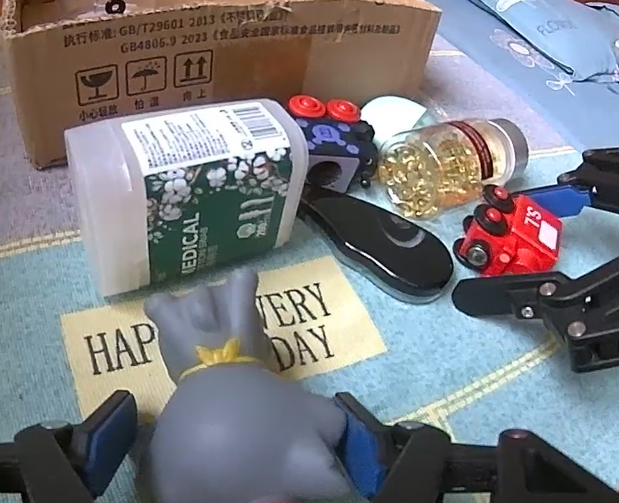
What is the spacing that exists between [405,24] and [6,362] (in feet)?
0.891

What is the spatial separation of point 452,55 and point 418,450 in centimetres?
43.8

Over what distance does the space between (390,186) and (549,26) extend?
0.912m

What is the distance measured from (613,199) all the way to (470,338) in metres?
0.114

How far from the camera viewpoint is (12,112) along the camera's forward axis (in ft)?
0.818

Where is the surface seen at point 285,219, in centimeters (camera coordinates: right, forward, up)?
(-0.9, 19.6, 1.3)

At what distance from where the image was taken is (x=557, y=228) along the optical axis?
234 mm

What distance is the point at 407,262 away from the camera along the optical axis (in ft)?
0.699

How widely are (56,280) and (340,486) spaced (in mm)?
140

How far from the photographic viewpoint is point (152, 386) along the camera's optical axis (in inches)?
6.36

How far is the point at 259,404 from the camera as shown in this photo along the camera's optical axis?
0.118m

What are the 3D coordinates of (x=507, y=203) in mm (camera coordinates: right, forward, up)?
(99, 232, 25)

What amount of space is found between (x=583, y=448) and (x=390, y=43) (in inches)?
9.42

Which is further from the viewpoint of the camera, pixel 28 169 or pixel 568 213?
pixel 568 213

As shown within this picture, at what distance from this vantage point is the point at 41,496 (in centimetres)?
6.3

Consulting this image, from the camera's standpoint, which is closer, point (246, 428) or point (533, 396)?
point (246, 428)

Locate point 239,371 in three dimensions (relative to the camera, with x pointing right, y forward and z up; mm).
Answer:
(-18, 125, -31)

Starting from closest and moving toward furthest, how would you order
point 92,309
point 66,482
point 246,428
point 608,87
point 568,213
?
point 66,482 < point 246,428 < point 92,309 < point 568,213 < point 608,87

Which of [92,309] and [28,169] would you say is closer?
[92,309]

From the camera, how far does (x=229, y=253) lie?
0.633 feet

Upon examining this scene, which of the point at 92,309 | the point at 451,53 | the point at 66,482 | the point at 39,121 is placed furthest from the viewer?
the point at 451,53

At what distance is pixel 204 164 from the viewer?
0.157 metres

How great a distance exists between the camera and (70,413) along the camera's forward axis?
0.147m
